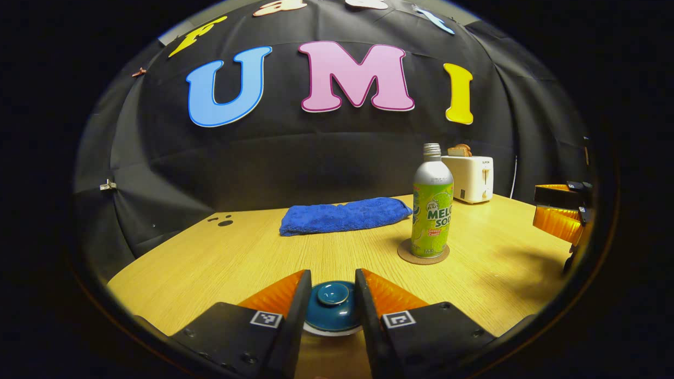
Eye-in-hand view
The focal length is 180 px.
Relative to the camera, the spot at pixel (354, 182) sits at a depth of 58.3 cm.
Relative to the camera, the spot at pixel (254, 85) sits at a depth of 41.3 cm.
Relative to the camera, the spot at pixel (217, 167) sits at a depth of 50.8 cm.
Relative to the camera, the spot at pixel (463, 127) sits at a depth of 50.0 cm.
Relative to the camera, the spot at pixel (448, 212) sits at a depth of 22.1 cm.
Relative to the camera, the spot at pixel (345, 81) sits at a depth of 44.1 cm.
The camera is separated from the spot at pixel (281, 263) by 27.0 cm.
